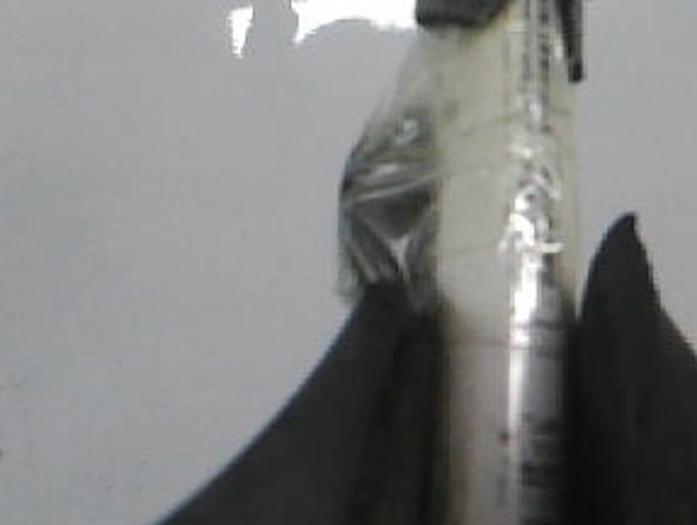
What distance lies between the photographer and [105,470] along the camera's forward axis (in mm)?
336

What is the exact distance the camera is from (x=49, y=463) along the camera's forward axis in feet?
1.095

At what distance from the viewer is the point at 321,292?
1.109 ft

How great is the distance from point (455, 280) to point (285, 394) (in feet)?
0.733

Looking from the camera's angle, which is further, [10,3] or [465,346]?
[10,3]

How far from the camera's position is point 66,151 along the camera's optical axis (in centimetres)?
32.3

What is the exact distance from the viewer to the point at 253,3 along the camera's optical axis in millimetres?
325

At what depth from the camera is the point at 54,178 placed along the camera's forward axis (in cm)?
32.3

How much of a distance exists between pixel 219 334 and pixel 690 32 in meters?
0.161

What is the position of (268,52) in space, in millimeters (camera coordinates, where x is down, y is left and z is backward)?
(-57, 22, -327)

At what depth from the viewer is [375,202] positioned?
0.136 metres

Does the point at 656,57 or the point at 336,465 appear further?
the point at 656,57

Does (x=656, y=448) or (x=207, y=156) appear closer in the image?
(x=656, y=448)

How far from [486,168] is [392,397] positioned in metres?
0.032

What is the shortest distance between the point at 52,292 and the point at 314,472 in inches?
9.85

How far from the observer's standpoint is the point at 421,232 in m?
0.129

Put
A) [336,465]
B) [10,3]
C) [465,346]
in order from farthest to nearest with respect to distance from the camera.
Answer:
[10,3] > [465,346] > [336,465]

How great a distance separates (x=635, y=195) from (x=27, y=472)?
181 millimetres

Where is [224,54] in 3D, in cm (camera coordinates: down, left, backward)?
(-5.6, 3.4, -32.5)

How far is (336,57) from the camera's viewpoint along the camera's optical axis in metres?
0.330

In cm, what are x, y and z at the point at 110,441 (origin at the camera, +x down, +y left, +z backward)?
(4.6, 6.1, -33.5)

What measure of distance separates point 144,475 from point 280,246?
2.71 inches

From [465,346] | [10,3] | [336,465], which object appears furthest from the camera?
[10,3]
